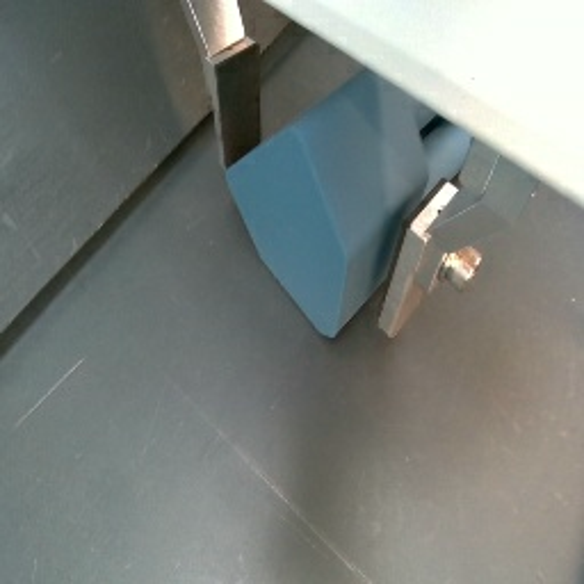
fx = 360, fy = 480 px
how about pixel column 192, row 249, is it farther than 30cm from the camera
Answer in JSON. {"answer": false}
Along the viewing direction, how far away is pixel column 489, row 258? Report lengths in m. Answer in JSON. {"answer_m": 0.156}
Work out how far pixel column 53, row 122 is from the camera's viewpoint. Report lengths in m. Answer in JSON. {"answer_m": 0.150}
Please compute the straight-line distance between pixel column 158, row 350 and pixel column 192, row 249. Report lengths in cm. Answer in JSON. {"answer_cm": 3.9}
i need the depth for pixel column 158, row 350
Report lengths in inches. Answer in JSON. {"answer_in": 5.8}
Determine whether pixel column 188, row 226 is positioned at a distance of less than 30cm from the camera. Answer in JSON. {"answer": true}
